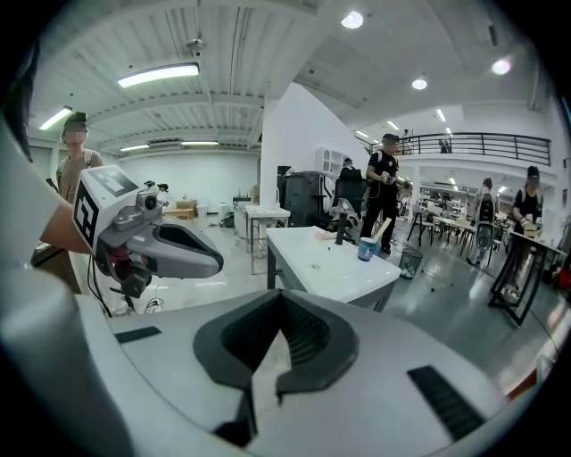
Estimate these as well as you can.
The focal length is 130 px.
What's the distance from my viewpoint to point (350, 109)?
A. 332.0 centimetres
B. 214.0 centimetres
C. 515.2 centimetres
C.
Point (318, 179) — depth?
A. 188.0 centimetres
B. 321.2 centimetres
A.
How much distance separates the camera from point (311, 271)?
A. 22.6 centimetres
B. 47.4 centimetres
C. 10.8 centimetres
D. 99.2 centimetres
B.
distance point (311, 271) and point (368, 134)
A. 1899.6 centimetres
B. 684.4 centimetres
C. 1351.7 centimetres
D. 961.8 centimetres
D.
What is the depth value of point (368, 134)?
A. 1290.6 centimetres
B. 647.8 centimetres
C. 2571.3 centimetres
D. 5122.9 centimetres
B.
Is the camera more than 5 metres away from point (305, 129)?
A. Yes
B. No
B.
